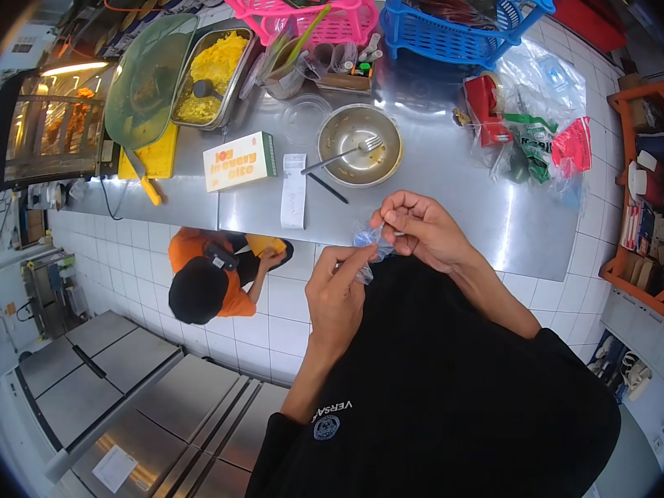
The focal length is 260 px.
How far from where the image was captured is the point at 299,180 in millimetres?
582

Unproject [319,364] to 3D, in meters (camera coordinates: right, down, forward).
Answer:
(-0.017, 0.149, 0.306)

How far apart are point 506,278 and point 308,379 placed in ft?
4.68

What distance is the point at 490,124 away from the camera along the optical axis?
40.9 cm

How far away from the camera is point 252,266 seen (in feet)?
3.69

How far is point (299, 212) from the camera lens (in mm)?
589

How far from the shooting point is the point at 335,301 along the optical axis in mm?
271

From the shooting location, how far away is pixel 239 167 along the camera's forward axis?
546 mm

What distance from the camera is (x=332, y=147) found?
526 millimetres

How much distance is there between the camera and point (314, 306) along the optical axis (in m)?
0.29

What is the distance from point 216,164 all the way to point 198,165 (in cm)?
12.9

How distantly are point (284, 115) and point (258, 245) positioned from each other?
674mm

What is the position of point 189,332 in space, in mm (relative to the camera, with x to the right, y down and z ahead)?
(-1269, 727, 1912)

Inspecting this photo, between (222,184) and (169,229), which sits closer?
(222,184)

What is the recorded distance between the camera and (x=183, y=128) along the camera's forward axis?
0.62 meters

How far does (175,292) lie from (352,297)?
2.079 ft

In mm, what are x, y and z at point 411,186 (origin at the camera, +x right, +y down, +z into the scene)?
(184, -146, 557)

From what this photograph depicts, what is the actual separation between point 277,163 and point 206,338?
1886 mm

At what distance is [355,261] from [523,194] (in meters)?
0.52
